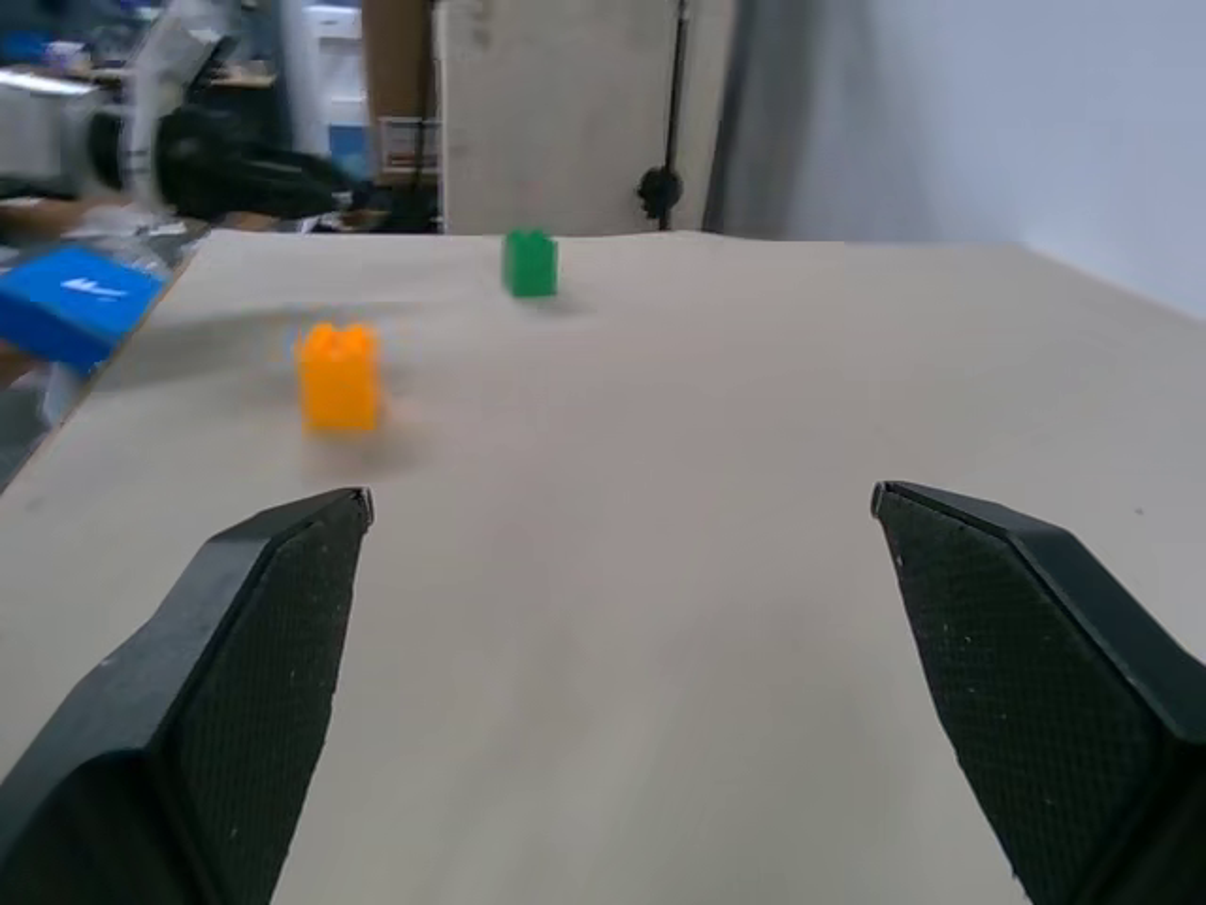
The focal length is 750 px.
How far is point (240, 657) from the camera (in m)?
0.07
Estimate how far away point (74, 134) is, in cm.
38.2
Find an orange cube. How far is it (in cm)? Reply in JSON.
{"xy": [336, 359], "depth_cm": 32.6}
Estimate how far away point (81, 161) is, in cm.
38.8
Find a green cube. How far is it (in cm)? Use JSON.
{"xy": [530, 253], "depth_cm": 52.1}
